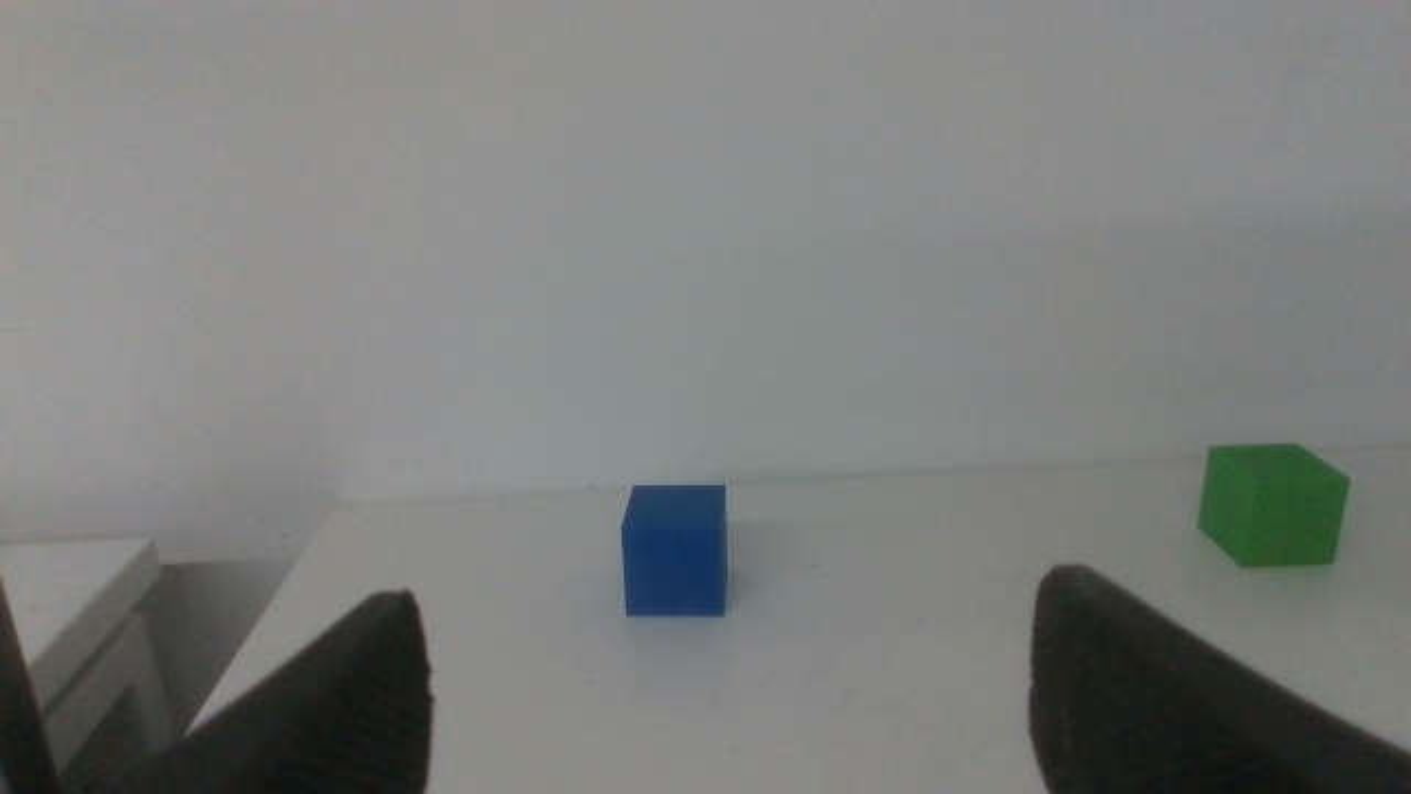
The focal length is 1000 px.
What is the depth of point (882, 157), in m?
0.60
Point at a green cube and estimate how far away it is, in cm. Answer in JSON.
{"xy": [1275, 506], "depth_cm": 52.8}
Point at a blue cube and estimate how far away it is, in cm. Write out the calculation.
Position in the image: (675, 550)
Opposite edges: (674, 486), (674, 616)
Size in pixels = 616 - 486 = 130 px
Actual size ≈ 6.8 cm
Depth = focal length × actual size / size in pixels = 1000 × 6.8 / 130 = 52.3 cm
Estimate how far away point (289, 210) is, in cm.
60.2
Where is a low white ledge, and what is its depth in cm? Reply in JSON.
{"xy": [65, 607], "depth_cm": 54.5}
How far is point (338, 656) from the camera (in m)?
0.10
